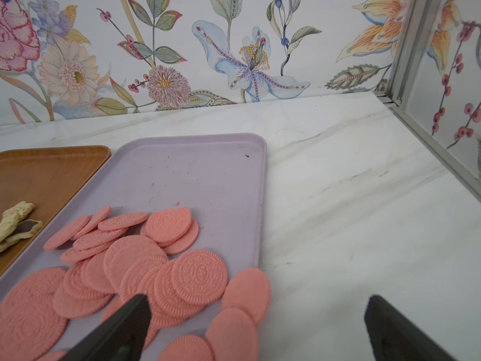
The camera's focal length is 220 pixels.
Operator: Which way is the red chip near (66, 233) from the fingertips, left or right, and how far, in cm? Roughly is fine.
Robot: 19 centimetres left
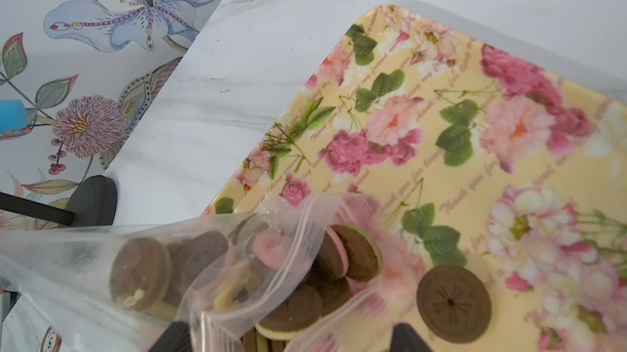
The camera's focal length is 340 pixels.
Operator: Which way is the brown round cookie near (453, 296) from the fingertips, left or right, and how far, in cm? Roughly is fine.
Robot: 7 centimetres right
